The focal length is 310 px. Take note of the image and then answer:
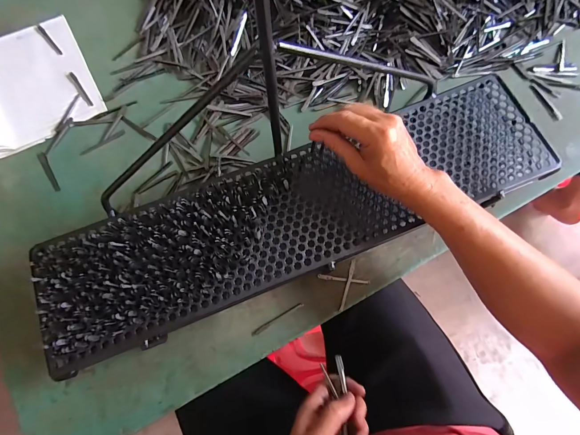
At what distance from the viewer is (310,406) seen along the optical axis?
1.067 feet

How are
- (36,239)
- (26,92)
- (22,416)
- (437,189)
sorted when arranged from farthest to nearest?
(26,92) > (36,239) > (22,416) > (437,189)

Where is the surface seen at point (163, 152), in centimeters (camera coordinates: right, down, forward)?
(-18.2, -9.3, 44.1)

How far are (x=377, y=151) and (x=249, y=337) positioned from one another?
26.4cm

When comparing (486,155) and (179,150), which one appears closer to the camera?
(486,155)

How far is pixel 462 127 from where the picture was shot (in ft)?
1.262

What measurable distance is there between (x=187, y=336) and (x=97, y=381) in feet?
0.378

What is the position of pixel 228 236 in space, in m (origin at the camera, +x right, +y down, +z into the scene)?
(-0.068, 0.021, 0.341)

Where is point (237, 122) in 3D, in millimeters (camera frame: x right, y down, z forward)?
(-78, -141, 456)

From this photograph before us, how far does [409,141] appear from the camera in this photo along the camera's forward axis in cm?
29.4

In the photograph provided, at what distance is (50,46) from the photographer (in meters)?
0.484

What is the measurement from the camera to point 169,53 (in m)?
0.480

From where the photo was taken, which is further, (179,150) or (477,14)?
(477,14)

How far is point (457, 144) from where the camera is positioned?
1.240 feet

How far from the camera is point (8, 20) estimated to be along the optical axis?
497mm

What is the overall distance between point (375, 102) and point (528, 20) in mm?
296

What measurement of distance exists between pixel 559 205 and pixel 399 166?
3.370ft

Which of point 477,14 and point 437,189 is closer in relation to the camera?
point 437,189

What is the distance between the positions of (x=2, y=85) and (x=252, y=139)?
1.238 feet

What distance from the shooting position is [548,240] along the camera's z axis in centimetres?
106.1

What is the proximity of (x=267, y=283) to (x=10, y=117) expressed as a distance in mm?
445

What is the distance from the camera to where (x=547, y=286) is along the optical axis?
27.6cm

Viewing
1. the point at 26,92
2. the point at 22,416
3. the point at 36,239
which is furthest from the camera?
the point at 26,92
